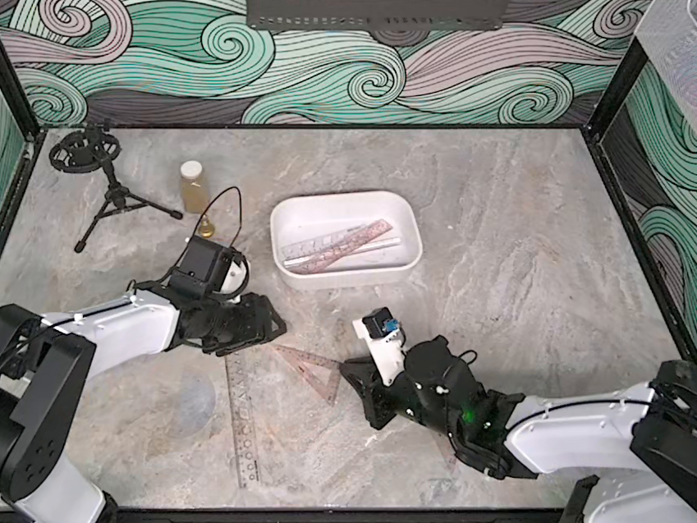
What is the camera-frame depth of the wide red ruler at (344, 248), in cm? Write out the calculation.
Real span ≈ 20.2 cm
Edges: (293, 271), (394, 226)
Apparent span = √((394 − 293)² + (271 − 226)²) = 111 px
Focal length ≈ 600 px
Depth = focal length × real span / apparent span = 600 × 20.2 / 111 = 109.2 cm
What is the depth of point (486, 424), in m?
0.670
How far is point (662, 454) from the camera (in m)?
0.448
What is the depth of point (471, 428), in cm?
68.2
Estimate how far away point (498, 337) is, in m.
0.945
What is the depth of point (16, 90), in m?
1.177
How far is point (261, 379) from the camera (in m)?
0.898
